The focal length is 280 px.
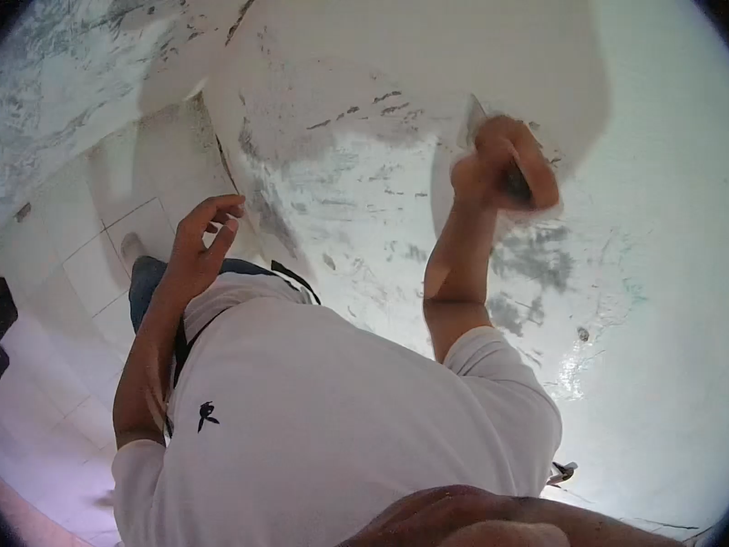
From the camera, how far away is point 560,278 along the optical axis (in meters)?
0.353

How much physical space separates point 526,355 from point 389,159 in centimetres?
46.2

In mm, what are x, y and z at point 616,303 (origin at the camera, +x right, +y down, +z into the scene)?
(376, 43, 290)

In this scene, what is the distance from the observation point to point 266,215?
41.07 inches

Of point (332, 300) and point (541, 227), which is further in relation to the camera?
point (332, 300)

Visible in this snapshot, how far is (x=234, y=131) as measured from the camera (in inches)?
34.11

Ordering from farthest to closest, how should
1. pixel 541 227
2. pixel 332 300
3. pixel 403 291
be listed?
pixel 332 300
pixel 403 291
pixel 541 227

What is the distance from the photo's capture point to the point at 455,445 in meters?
0.173

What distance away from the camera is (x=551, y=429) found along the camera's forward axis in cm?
19.1

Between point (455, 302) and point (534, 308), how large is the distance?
157 mm

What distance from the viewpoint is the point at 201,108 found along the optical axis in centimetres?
95.7

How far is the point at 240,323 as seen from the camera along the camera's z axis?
0.292m

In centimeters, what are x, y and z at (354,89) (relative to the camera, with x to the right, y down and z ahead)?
(-1.7, -33.7, 43.3)

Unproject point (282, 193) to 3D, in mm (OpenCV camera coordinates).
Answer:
(-265, -259, 854)

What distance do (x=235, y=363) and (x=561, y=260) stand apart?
441 millimetres

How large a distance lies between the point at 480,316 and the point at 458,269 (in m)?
0.083

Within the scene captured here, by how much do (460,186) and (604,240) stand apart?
0.247 meters

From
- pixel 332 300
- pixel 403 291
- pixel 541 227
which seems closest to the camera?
pixel 541 227

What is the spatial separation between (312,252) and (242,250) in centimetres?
63.3

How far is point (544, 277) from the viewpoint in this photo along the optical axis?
37.7 cm

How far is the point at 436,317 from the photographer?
410mm
